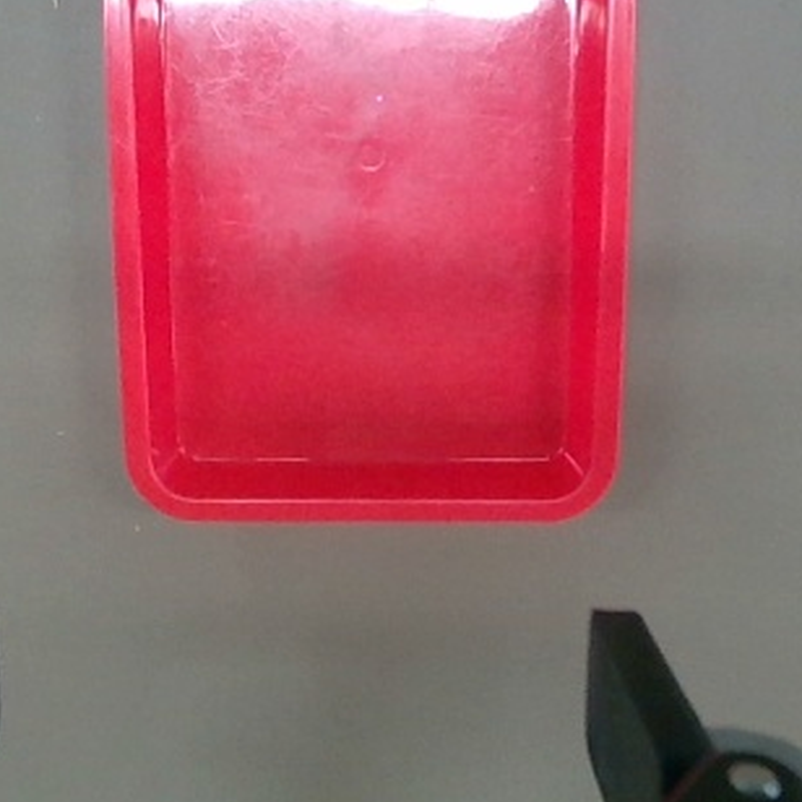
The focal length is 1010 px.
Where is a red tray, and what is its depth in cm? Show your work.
Position in the image: (371, 76)
Edge pixels: (115, 197), (626, 197)
Size in the image = 626 − 115 = 511 px
True size ≈ 26.0 cm
Distance from the camera = focal length × true size ÷ size in the image = 1010 × 26.0 ÷ 511 = 51.4 cm
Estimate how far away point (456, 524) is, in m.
0.574
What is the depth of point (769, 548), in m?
0.573
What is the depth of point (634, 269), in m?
0.547
